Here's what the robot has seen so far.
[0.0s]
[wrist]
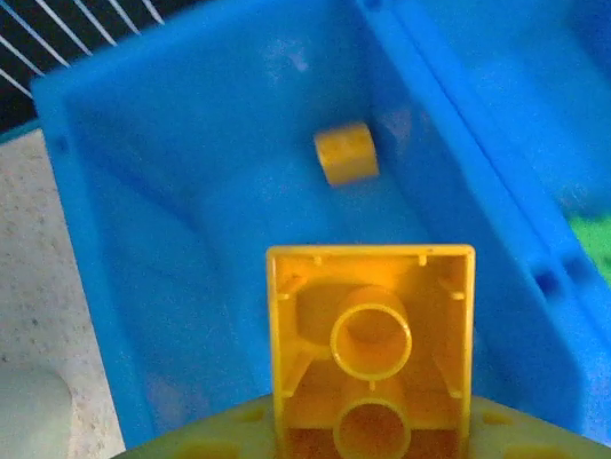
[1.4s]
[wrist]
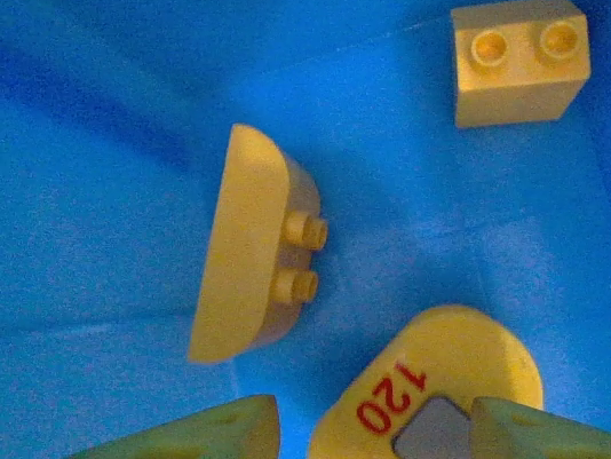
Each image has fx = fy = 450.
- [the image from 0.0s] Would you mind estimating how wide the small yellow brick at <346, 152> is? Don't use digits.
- three centimetres
